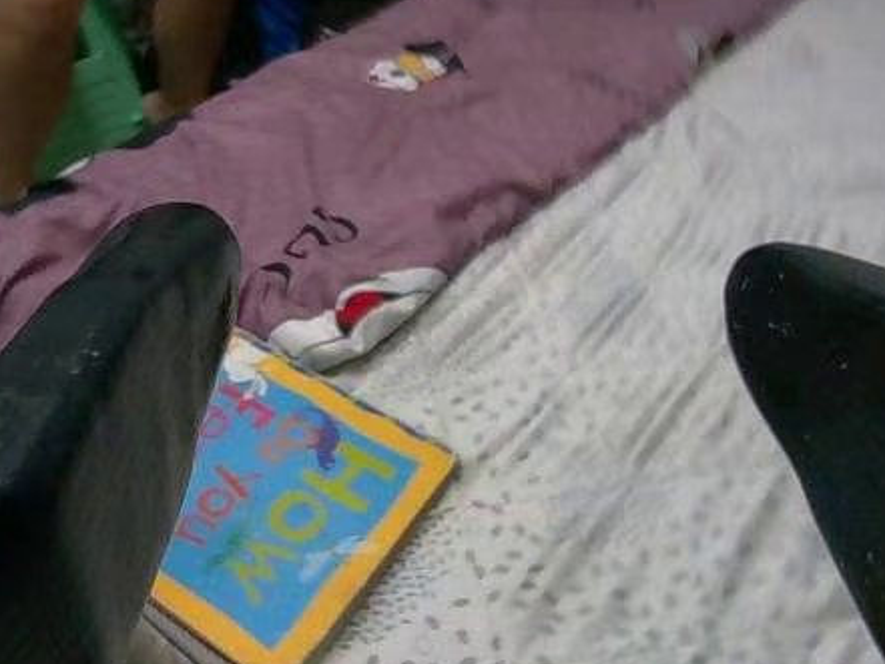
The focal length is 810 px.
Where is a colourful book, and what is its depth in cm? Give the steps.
Pixel: (304, 502)
Edges: (205, 647), (346, 397)
Size in the image = √((346 − 205)² + (647 − 397)²) = 287 px
Real size ≈ 17.0 cm
Depth = focal length × real size ÷ size in the image = 810 × 17.0 ÷ 287 = 48.0 cm
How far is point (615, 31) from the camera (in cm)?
101.9
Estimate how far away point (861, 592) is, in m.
0.078
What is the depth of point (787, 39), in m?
1.075
